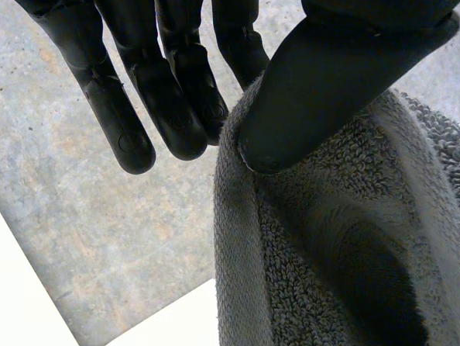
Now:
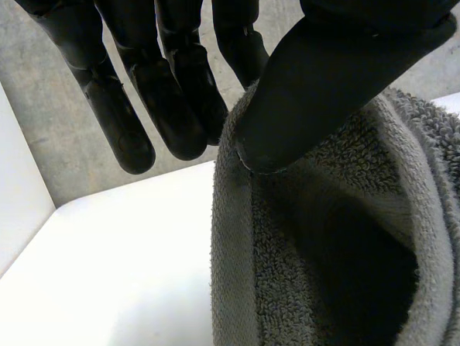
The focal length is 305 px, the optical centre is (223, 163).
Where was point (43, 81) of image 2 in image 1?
[61, 238]
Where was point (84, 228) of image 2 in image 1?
out of view
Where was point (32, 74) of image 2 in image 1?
[49, 234]
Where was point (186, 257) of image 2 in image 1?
out of view
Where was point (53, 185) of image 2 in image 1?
[82, 336]
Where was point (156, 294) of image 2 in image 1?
out of view
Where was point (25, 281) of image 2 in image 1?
out of view
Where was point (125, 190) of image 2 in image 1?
[154, 322]
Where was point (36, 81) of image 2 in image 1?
[54, 239]
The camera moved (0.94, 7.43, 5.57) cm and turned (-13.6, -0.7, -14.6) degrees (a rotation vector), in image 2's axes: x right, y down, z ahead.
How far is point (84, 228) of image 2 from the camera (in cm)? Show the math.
Match in image 1: out of view, so can't triangulate
Estimated depth ≈ 51.2 cm
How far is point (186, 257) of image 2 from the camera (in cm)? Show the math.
Match in image 1: out of view, so can't triangulate
Estimated depth ≈ 39.0 cm
